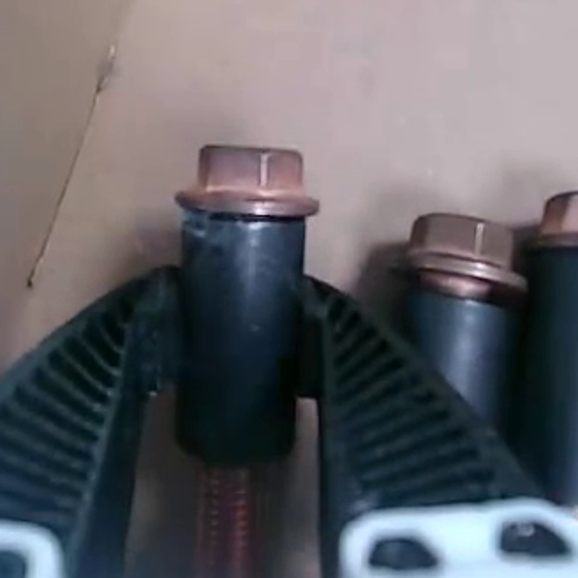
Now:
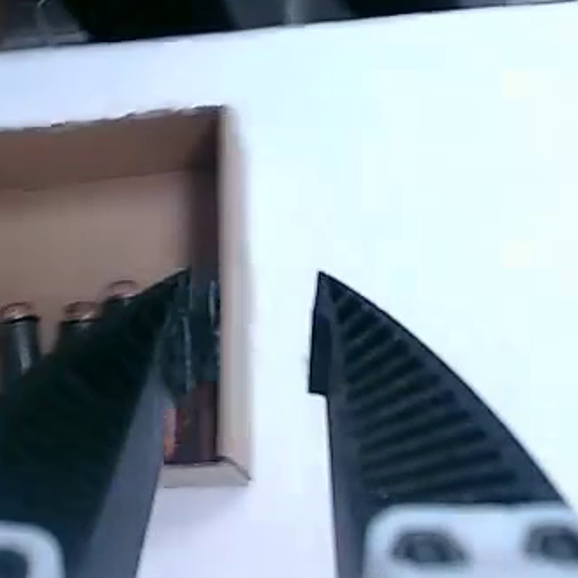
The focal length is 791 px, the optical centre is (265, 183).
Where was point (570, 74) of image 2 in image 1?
out of view
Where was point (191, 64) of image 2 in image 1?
out of view
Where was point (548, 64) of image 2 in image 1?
out of view
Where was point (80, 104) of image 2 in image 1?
out of view
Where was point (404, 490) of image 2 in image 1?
on the gripper
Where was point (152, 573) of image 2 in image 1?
out of view
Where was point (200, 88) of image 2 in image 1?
out of view
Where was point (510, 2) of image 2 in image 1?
out of view
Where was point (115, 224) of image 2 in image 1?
[562, 22]
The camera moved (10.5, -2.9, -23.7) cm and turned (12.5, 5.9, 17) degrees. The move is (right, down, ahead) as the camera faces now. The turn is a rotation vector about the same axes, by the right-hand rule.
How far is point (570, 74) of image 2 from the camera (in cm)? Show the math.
Same point in image 1: out of view, so can't triangulate
Depth ≈ 38.3 cm
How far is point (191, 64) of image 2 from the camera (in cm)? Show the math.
Same point in image 1: out of view, so can't triangulate
Depth ≈ 42.4 cm
